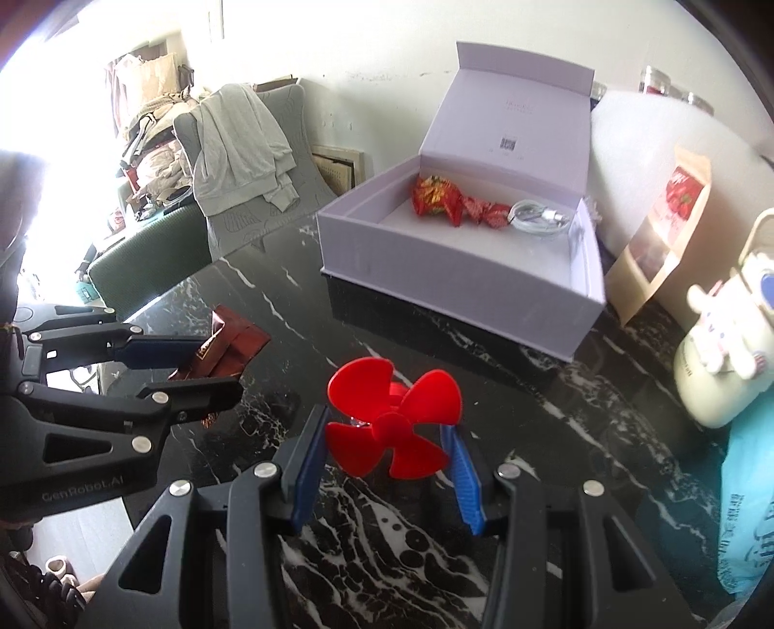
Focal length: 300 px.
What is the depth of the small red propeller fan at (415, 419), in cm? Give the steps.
True size ≈ 3.9 cm
Edges: (349, 416), (458, 422)
Apparent size = √((458 − 349)² + (422 − 416)²) = 109 px
Depth = focal length × true size ÷ apparent size = 300 × 3.9 ÷ 109 = 10.7 cm
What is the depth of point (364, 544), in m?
0.123
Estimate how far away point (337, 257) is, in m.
0.239
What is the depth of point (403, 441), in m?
0.099
